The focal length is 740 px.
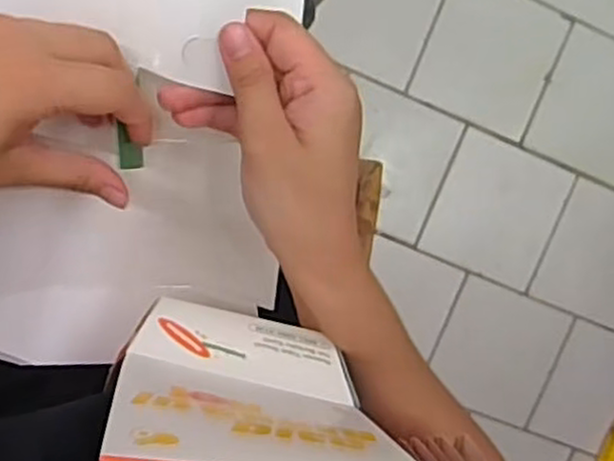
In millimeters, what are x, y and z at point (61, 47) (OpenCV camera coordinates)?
(-100, -74, 297)

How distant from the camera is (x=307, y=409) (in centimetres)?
33.0

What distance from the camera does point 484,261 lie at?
1248mm

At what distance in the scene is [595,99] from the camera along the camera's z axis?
1276 millimetres

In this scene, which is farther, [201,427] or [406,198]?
[406,198]

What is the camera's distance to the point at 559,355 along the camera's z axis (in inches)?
51.19

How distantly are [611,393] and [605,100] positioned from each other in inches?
18.81

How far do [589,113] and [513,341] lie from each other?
0.38m

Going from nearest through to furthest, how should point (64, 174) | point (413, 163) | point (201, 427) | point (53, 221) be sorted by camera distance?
point (201, 427) → point (64, 174) → point (53, 221) → point (413, 163)

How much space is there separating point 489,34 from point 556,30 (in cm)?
11.0

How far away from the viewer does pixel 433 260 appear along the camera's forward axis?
122.0 cm

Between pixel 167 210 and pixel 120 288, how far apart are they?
5.5cm

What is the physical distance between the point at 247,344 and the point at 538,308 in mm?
1010

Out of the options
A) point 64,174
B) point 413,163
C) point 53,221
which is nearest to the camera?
point 64,174

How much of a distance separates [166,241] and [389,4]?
82.5 cm

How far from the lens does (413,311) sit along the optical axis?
3.988 ft

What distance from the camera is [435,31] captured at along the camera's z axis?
1192mm

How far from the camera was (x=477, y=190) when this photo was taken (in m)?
1.23

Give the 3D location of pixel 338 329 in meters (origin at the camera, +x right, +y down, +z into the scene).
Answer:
(0.014, 0.048, 0.360)

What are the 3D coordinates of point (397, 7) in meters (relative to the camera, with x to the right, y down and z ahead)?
(0.125, -0.325, 1.165)

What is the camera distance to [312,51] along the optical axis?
32.9 cm

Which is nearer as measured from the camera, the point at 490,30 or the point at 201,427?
the point at 201,427

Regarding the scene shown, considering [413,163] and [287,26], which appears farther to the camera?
[413,163]
